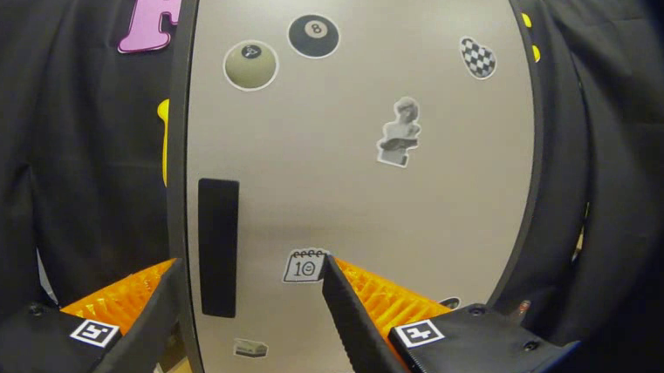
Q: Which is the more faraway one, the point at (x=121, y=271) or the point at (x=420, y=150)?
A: the point at (x=121, y=271)
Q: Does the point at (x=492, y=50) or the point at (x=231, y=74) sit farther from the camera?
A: the point at (x=492, y=50)
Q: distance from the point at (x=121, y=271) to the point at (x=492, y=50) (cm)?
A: 94.4cm
